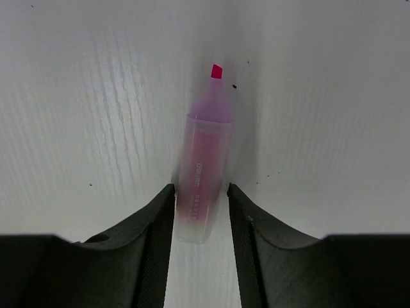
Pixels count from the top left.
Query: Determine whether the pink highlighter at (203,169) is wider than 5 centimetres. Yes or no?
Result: no
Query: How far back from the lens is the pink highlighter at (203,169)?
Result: approximately 13.2 centimetres
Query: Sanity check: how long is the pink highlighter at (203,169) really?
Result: approximately 10.3 centimetres
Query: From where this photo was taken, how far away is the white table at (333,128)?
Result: approximately 13.5 centimetres
